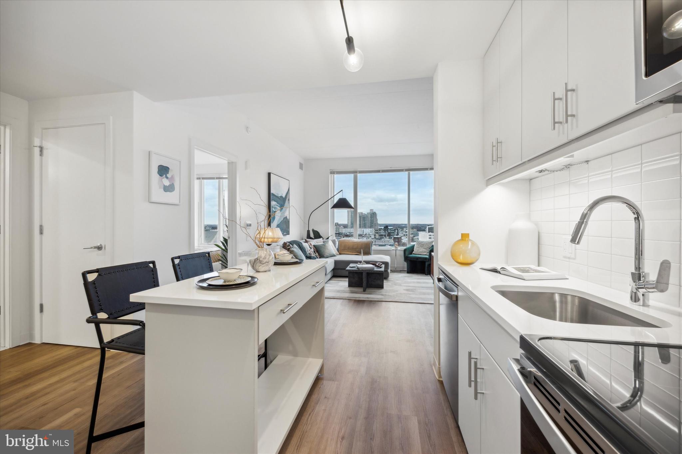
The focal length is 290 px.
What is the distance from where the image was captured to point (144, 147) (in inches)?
107

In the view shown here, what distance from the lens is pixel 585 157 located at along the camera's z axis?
1323mm

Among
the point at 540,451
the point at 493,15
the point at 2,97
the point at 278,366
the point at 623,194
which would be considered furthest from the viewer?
the point at 2,97

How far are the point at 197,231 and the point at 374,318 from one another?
17.3 ft

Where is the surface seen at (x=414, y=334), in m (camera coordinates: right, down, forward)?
(0.78, 1.14, 3.05)

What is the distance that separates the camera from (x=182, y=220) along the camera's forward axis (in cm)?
317

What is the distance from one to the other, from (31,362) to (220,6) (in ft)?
10.6

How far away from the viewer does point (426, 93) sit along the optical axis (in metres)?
3.49

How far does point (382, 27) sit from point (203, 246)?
6314 mm

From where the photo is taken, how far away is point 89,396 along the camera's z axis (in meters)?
1.96

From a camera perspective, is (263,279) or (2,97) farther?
(2,97)

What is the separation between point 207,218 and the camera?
697 centimetres

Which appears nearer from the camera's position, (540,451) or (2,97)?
(540,451)

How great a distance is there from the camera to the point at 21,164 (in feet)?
9.22

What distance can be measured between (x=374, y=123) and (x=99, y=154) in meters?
3.54

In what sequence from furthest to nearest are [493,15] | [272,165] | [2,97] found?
[272,165]
[2,97]
[493,15]

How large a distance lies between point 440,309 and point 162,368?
1.76 meters

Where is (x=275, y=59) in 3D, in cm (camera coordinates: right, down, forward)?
(-49, -125, 213)

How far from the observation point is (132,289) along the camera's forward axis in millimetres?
1675

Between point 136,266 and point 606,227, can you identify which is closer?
point 606,227

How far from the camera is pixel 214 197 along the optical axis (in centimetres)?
692

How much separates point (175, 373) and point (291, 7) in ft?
6.51

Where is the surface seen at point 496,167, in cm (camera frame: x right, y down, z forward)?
(101, -38, 185)
